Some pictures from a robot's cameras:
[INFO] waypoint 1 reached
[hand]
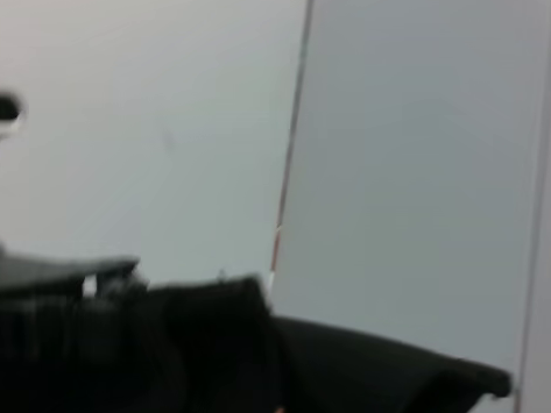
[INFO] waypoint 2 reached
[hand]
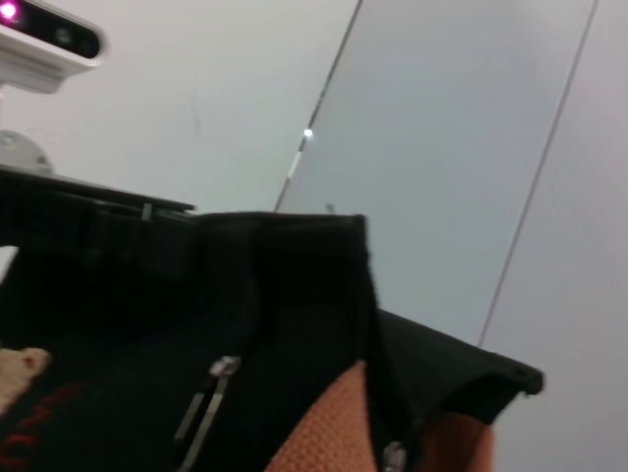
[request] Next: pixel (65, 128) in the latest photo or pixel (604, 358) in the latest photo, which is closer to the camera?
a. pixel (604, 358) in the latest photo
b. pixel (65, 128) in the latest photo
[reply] a
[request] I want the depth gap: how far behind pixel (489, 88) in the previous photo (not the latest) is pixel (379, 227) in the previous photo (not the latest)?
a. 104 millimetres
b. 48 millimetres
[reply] a
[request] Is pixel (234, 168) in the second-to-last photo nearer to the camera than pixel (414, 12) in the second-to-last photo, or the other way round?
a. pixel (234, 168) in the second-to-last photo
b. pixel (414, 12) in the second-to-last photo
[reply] b
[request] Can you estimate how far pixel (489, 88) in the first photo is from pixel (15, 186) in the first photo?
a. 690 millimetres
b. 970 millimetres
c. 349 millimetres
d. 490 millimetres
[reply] d
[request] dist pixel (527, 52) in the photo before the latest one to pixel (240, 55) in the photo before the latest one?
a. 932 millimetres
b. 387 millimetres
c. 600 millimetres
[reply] b
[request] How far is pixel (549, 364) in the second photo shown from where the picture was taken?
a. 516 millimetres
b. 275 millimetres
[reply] a
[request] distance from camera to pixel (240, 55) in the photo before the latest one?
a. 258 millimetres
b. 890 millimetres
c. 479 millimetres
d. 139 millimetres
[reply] b
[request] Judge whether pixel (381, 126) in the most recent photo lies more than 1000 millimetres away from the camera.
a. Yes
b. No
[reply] b
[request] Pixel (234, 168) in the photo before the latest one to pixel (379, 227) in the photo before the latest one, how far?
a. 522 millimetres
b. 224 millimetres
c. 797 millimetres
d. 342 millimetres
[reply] b
